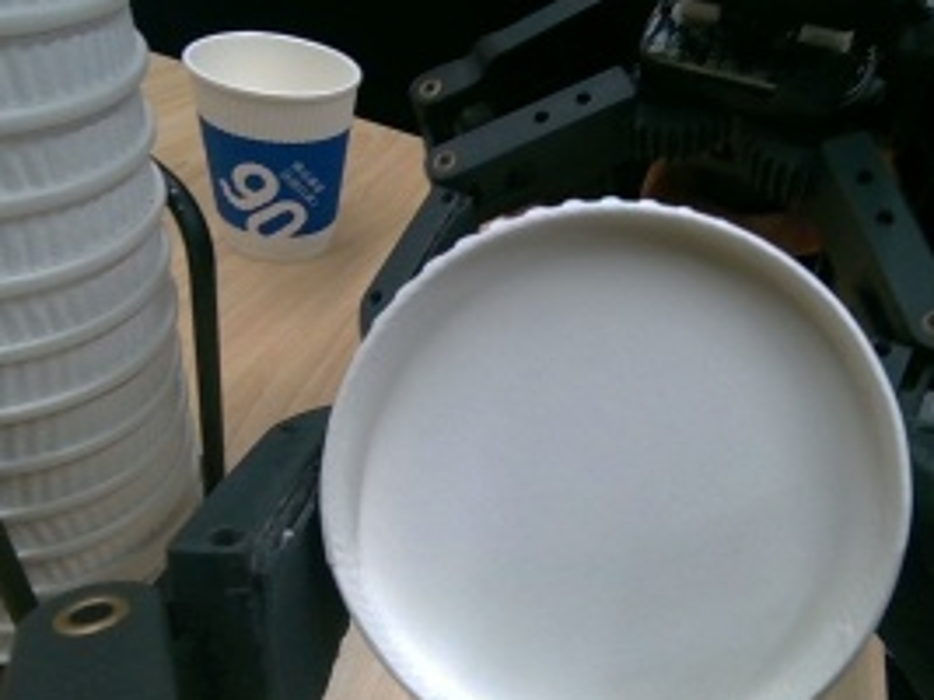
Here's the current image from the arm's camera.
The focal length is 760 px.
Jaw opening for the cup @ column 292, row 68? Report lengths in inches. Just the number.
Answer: 2.5
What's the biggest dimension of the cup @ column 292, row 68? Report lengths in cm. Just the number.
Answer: 11.3
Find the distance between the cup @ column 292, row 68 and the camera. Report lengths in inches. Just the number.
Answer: 15.4
